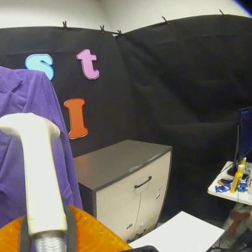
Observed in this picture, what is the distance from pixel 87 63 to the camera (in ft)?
4.491

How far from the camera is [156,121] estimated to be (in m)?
1.638

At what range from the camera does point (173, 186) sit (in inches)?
62.21

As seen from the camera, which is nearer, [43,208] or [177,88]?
[43,208]

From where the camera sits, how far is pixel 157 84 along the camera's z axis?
158.0 cm

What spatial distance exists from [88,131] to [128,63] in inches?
36.06

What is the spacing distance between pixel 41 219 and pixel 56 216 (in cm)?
1.0

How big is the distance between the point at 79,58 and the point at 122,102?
58.2 centimetres

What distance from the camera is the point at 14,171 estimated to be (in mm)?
337

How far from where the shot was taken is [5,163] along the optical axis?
1.060 feet

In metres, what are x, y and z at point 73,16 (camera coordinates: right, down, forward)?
(-0.367, -1.314, 1.441)

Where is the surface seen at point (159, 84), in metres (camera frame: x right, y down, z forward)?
(0.332, -0.430, 1.570)

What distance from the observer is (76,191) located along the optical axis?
0.523 m

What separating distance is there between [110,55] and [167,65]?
21.66 inches

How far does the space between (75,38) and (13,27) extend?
1.738 feet

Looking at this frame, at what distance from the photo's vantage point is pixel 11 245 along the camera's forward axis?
6.0 centimetres

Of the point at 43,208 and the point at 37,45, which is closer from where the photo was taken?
the point at 43,208

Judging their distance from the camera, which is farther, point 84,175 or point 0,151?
point 84,175

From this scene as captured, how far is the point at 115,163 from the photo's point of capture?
0.746 m

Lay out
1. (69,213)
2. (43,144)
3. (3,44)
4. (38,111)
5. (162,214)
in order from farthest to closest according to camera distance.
(162,214) > (3,44) > (38,111) > (43,144) > (69,213)

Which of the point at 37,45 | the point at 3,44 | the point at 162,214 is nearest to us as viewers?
the point at 3,44

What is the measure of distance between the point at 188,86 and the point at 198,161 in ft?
2.288

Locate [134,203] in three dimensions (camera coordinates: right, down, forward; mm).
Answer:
(69, 390, 733)
